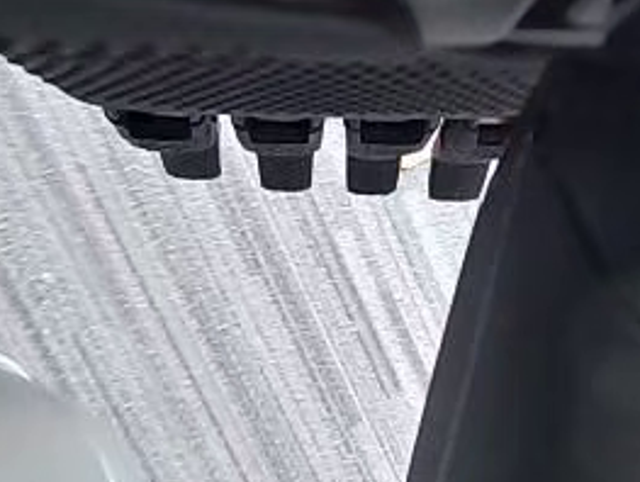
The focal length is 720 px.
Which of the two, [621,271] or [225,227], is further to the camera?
[225,227]

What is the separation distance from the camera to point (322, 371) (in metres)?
0.73

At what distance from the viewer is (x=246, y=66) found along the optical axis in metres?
0.07

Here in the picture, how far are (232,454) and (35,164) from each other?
0.31 metres

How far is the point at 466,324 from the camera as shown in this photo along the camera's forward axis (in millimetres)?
61

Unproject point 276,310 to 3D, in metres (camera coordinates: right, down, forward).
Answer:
(-0.044, 0.070, 0.717)

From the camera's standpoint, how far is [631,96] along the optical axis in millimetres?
51

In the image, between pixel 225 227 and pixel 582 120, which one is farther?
pixel 225 227

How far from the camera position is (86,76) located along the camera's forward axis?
0.08 metres

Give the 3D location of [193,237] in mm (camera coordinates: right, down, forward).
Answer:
(-118, -2, 683)

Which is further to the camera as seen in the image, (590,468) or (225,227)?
(225,227)

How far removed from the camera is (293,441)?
0.71 metres

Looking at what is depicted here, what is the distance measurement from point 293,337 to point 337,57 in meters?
0.68

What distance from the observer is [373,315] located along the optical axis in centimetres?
77.3

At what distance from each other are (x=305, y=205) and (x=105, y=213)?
20.0cm

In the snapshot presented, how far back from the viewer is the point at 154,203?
0.67 meters

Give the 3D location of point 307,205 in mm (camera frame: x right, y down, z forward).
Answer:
(-13, -35, 746)

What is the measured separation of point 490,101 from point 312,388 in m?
0.68

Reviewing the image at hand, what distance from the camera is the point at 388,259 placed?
2.591ft

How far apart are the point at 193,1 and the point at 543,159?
2.8 cm
